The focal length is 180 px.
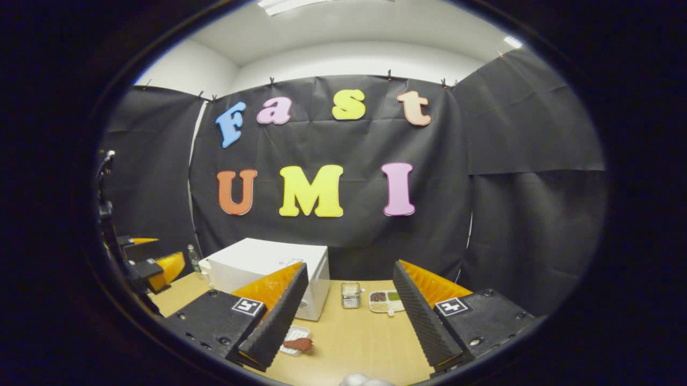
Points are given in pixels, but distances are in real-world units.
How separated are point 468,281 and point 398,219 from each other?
2.174 ft

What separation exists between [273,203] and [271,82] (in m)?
0.96

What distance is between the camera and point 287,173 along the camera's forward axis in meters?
0.92

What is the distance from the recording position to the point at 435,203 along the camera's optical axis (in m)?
0.85

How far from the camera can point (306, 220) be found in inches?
36.20

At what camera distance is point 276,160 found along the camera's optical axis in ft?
2.99

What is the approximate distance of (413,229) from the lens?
0.86 metres

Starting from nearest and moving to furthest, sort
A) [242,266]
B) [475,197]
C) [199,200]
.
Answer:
[242,266] < [475,197] < [199,200]

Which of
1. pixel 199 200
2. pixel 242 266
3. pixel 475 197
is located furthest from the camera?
pixel 199 200

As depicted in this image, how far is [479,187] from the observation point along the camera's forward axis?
747 mm

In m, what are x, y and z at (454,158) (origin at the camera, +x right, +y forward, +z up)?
(0.617, 0.824, 0.253)

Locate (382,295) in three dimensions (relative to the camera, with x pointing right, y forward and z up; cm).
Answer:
(15.2, 61.1, -47.1)

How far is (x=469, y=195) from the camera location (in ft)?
2.68

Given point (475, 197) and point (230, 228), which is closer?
point (475, 197)

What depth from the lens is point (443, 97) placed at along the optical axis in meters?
0.80

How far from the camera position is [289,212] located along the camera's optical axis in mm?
922

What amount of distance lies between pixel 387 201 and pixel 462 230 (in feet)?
1.67

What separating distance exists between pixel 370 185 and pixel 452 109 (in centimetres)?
79.2

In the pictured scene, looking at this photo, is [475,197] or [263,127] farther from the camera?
[263,127]

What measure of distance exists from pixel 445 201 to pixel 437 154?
0.30m

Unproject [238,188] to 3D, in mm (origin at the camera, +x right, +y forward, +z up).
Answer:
(-677, 921, 67)

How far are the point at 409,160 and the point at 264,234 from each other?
948 millimetres

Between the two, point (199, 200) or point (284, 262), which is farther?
point (199, 200)
